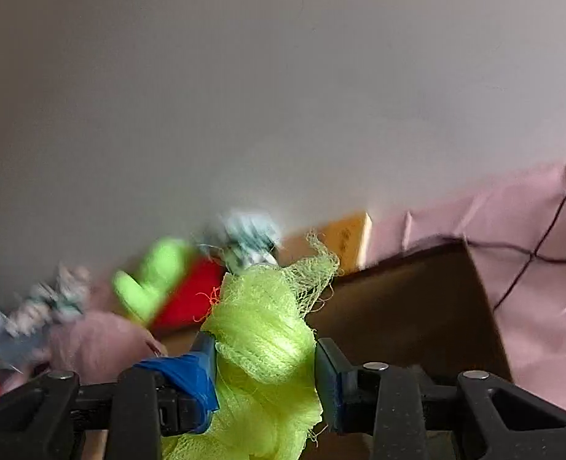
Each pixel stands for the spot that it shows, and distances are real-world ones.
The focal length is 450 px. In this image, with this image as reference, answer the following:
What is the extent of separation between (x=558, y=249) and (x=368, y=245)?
9.76 inches

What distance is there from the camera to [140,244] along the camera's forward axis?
0.77 metres

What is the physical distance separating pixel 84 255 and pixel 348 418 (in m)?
0.83

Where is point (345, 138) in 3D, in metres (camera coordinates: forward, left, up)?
(0.580, -0.081, 0.118)

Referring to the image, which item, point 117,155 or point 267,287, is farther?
point 117,155

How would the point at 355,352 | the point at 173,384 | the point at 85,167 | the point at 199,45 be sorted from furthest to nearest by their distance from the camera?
the point at 85,167
the point at 199,45
the point at 355,352
the point at 173,384

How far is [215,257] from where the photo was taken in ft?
2.11

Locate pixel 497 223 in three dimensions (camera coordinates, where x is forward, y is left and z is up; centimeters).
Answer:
(49.2, -24.9, 0.8)

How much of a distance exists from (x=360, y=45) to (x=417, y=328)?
13.26 inches

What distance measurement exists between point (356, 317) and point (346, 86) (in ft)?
1.00

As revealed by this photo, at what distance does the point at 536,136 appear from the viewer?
0.51 meters

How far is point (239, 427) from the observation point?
120 mm

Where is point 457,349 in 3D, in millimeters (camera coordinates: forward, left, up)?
(357, -147, -100)

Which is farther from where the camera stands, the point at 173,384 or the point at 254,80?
the point at 254,80

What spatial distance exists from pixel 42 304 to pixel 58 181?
28.0 centimetres

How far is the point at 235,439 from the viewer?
0.394ft

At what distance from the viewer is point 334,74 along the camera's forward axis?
54.1 centimetres

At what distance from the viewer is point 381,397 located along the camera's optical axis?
81mm

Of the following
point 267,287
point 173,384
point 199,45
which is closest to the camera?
point 173,384

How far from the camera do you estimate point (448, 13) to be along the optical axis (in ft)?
1.52

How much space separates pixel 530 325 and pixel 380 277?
14.4cm

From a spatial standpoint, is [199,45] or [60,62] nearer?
[199,45]

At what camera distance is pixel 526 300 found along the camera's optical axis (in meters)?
0.37
